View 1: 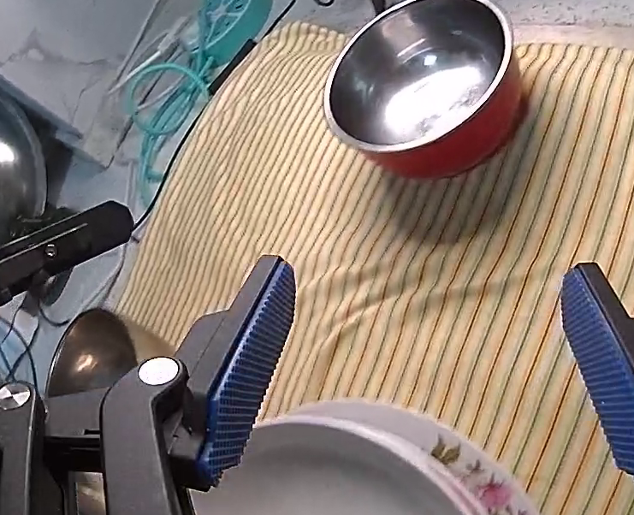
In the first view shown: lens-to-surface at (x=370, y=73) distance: 12 inches.
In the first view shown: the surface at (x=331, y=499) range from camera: 10 inches.
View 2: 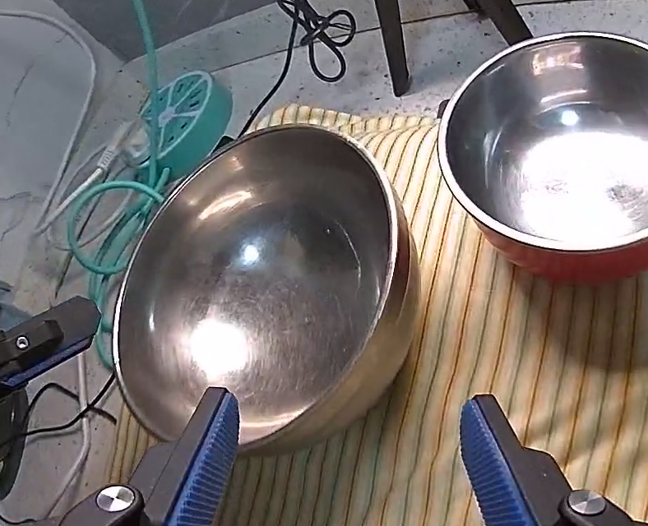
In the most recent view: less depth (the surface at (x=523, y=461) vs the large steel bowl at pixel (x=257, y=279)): The surface at (x=523, y=461).
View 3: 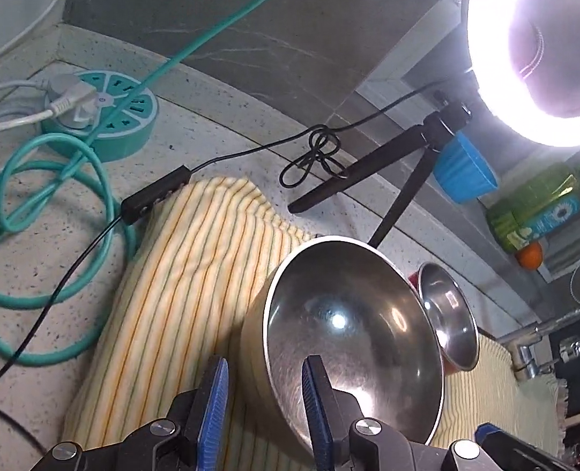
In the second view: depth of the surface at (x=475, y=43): 13 inches.
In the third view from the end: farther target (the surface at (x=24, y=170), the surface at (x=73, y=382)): The surface at (x=24, y=170).
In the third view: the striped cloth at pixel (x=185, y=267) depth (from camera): 8 inches.
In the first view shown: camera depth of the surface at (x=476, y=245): 10 inches.
